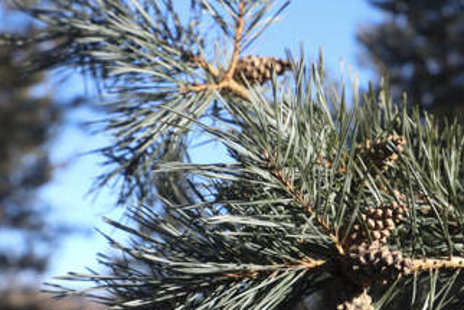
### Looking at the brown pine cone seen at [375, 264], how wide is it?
23 millimeters

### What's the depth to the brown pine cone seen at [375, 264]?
473 millimeters

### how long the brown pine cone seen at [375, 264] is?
39 millimeters

